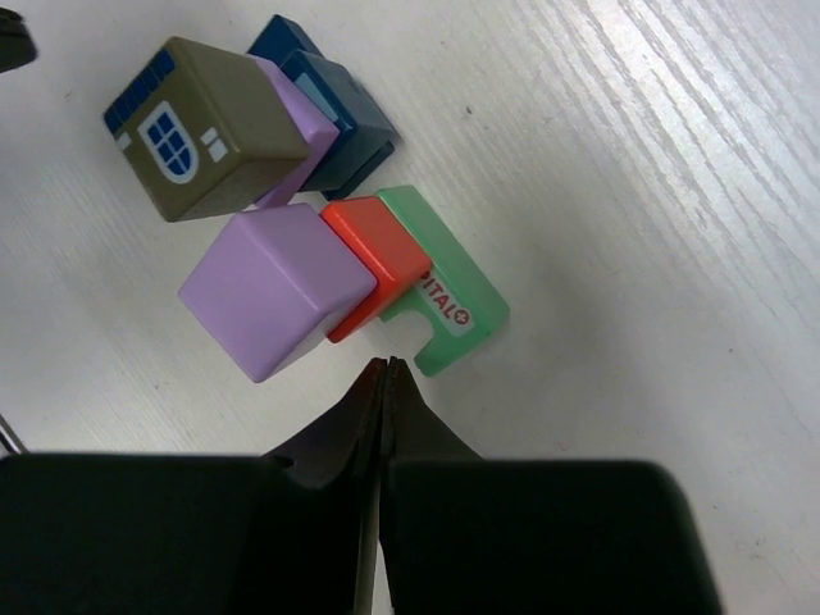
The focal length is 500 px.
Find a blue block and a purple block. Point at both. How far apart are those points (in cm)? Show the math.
Blue block: pixel (326, 82), depth ~ 14.2 cm
Purple block: pixel (317, 128), depth ~ 13.1 cm
Gap in the image plane ~ 1.7 cm
Depth gap = 14.2 - 13.1 = 1.1 cm
Distance = sqrt(gap in the image plane**2 + depth gap**2) = sqrt(1.7**2 + 1.1**2) = 2.0 cm
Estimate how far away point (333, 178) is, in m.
0.164
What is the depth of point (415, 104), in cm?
17.7
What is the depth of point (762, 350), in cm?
16.0
